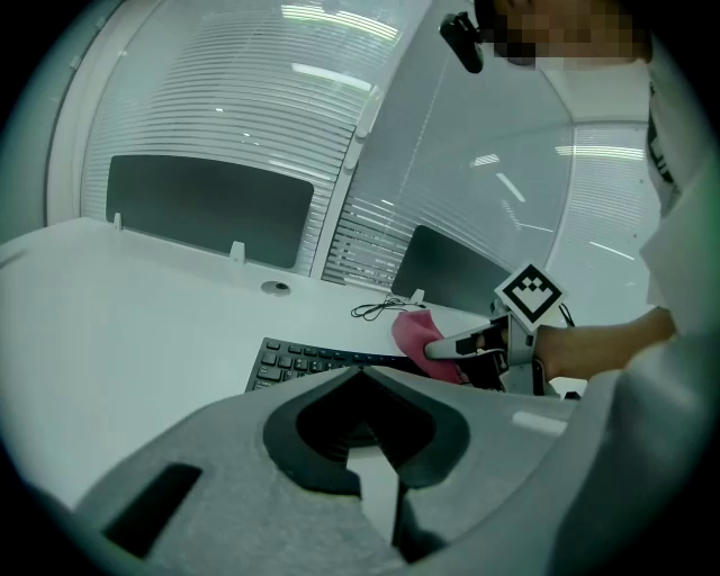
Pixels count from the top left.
depth of the surface at (x=465, y=318)
In centimeters, please. Round it.
62 cm

What's farther from the viewpoint: the surface at (x=281, y=309) or the surface at (x=235, y=269)?
the surface at (x=235, y=269)

Checking: how far is the surface at (x=287, y=206) from my camera right now, in centimeters? Round it.
39 cm

